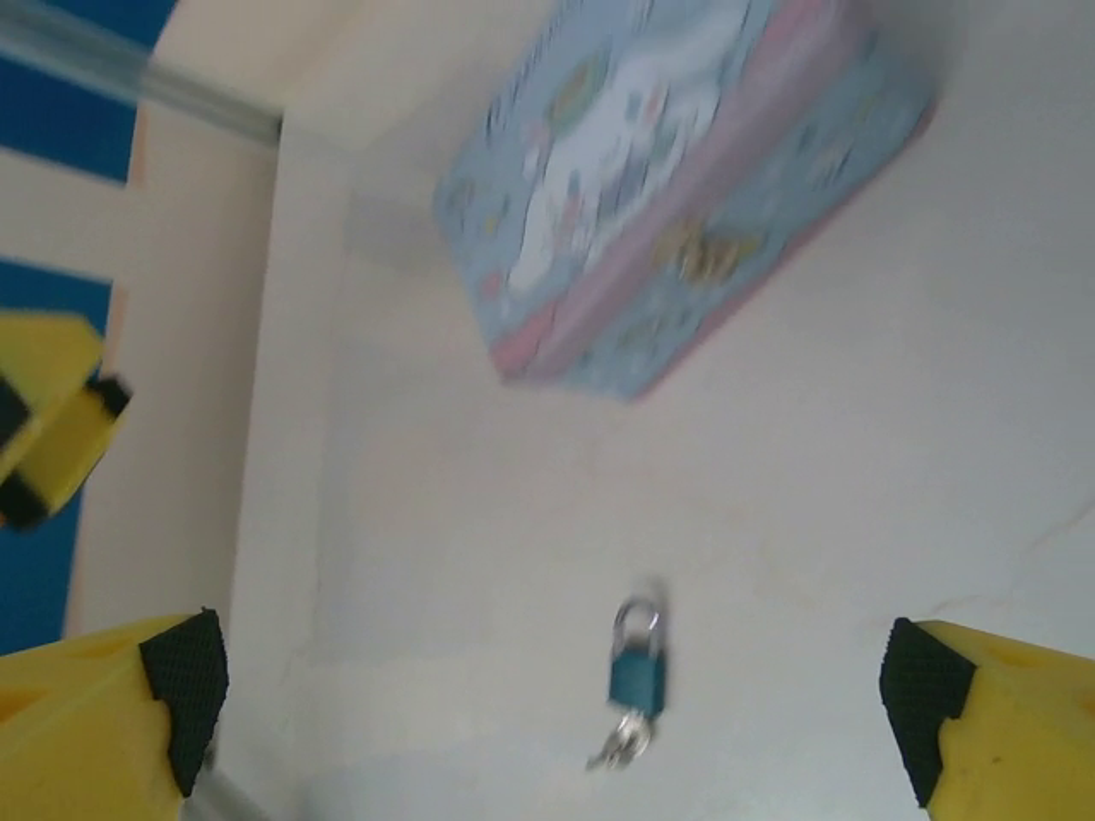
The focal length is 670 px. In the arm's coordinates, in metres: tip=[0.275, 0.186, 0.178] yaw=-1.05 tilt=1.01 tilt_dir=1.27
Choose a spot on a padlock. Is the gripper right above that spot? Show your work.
Padlock: at (633, 664)
Spot straight below the gripper: (957, 597)
Error right in the picture ≈ -0.124 m
Error up in the picture ≈ -0.034 m
Picture right, in the arm's axes = (cos(yaw), sin(yaw)) = (cos(-1.05), sin(-1.05)) = (0.498, -0.867)
Picture up, in the arm's axes = (-sin(yaw), cos(yaw)) = (0.867, 0.498)
Move = error right · picture right + error up · picture up = -0.124 · (0.498, -0.867) + (-0.034) · (0.867, 0.498) = (-0.091, 0.091) m
New position = tip + move = (0.275, 0.186) + (-0.091, 0.091) = (0.184, 0.277) m
Length of the move = √((-0.091)² + 0.091²) = 0.129 m
Lined up (within 0.02 m)? 0.129 ≥ 0.02, so no
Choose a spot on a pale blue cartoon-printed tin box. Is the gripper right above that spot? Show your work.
Pale blue cartoon-printed tin box: at (668, 190)
Spot straight below the gripper: (957, 597)
Error right in the picture ≈ -0.049 m
Error up in the picture ≈ 0.127 m
Picture right, in the arm's axes = (cos(yaw), sin(yaw)) = (cos(-1.05), sin(-1.05)) = (0.498, -0.867)
Picture up, in the arm's axes = (-sin(yaw), cos(yaw)) = (0.867, 0.498)
Move = error right · picture right + error up · picture up = -0.049 · (0.498, -0.867) + 0.127 · (0.867, 0.498) = (0.086, 0.106) m
New position = tip + move = (0.275, 0.186) + (0.086, 0.106) = (0.361, 0.292) m
Length of the move = √(0.086² + 0.106²) = 0.136 m
Lined up (within 0.02 m)? 0.136 ≥ 0.02, so no
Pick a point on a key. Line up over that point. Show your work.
Key: at (616, 744)
Spot straight below the gripper: (957, 597)
Error right in the picture ≈ -0.142 m
Error up in the picture ≈ -0.071 m
Picture right, in the arm's axes = (cos(yaw), sin(yaw)) = (cos(-1.05), sin(-1.05)) = (0.498, -0.867)
Picture up, in the arm's axes = (-sin(yaw), cos(yaw)) = (0.867, 0.498)
Move = error right · picture right + error up · picture up = -0.142 · (0.498, -0.867) + (-0.071) · (0.867, 0.498) = (-0.132, 0.088) m
New position = tip + move = (0.275, 0.186) + (-0.132, 0.088) = (0.143, 0.274) m
Length of the move = √((-0.132)² + 0.088²) = 0.159 m
Already lined up (within 0.02 m)? 0.159 ≥ 0.02, so no
